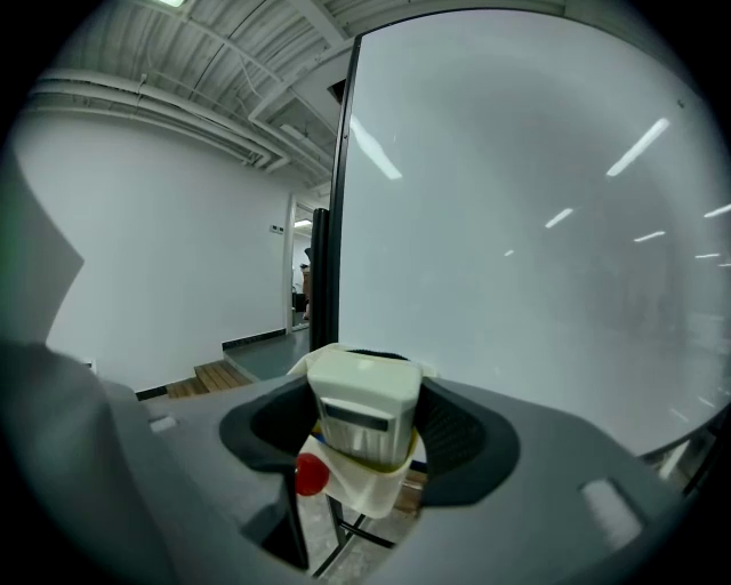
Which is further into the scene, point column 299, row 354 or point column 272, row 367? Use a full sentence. Depth comparison of point column 299, row 354 and point column 272, row 367: the farther is point column 299, row 354.
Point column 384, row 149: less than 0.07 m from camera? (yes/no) no
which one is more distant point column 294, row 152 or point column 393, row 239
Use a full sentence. Looking at point column 294, row 152 and point column 393, row 239, the one further back is point column 294, row 152.
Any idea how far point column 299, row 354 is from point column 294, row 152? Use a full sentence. distance from point column 299, row 354 to point column 294, row 152 is roughly 2.46 m
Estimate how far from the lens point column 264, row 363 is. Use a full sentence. Looking through the camera, point column 264, row 363 is about 1.43 m away.
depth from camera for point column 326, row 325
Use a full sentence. Point column 326, row 325 lies at roughly 0.21 m from the camera.
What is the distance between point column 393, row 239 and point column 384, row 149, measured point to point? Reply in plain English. Straight-line distance, point column 393, row 239 to point column 384, row 149: 0.11 m.
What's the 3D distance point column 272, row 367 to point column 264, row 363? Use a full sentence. A straight line from point column 272, row 367 to point column 264, row 363 would be 0.13 m long.
